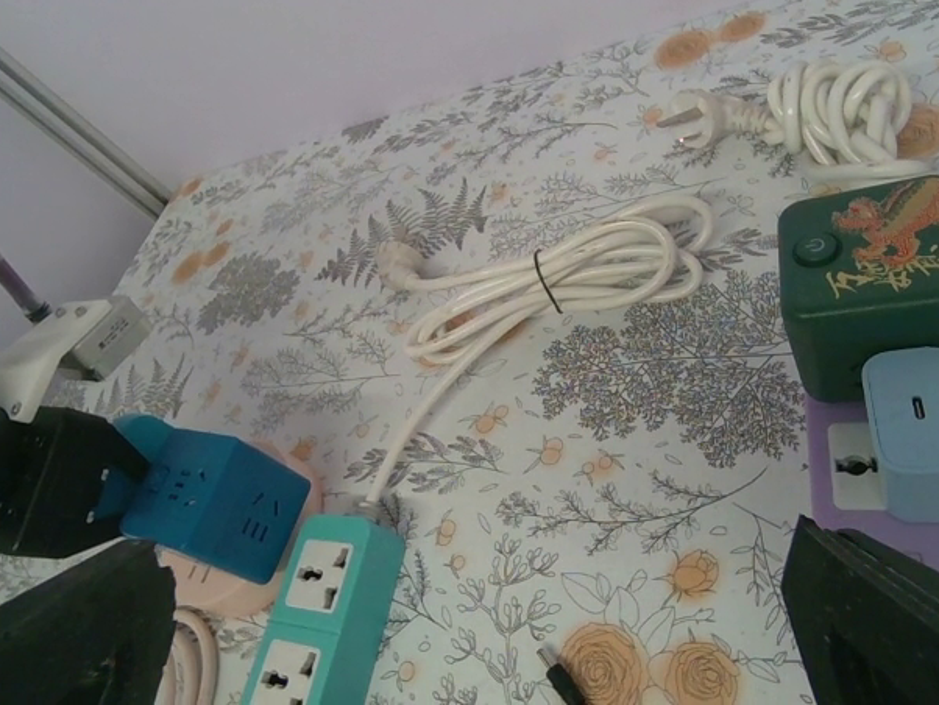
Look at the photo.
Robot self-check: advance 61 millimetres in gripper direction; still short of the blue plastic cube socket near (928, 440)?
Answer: Yes.
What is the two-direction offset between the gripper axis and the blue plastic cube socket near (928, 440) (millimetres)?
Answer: Right by 128 millimetres, down by 40 millimetres.
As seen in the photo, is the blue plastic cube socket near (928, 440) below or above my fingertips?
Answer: Above.
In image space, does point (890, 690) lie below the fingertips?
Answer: Yes.
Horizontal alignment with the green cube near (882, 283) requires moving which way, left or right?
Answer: Right.
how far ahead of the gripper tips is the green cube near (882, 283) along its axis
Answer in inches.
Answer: About 5.0 inches.
